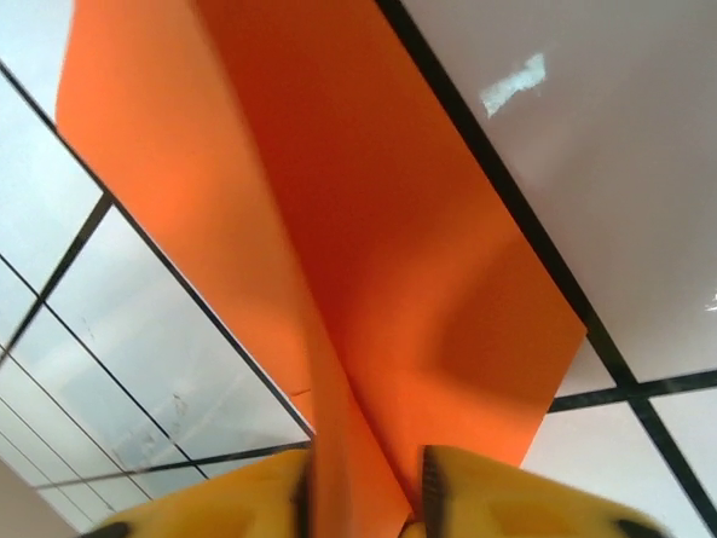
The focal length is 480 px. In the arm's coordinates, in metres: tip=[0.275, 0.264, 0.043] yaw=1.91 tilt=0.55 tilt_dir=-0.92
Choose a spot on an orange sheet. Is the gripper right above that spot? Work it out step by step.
Orange sheet: at (271, 136)
Where the gripper would land: (427, 379)
Gap right in the image ≈ -0.038 m
Gap up in the image ≈ 0.052 m
Image right, in the arm's axes = (cos(yaw), sin(yaw)) = (cos(1.91), sin(1.91)) = (-0.333, 0.943)
Image up, in the arm's axes = (-sin(yaw), cos(yaw)) = (-0.943, -0.333)
Move = gap right × image right + gap up × image up = -0.038 × (-0.333, 0.943) + 0.052 × (-0.943, -0.333) = (-0.036, -0.053) m
New position = tip + move = (0.275, 0.264) + (-0.036, -0.053) = (0.239, 0.211) m
Length of the move = √((-0.036)² + (-0.053)²) = 0.064 m
Lined up (within 0.02 m)? 0.064 ≥ 0.02, so no
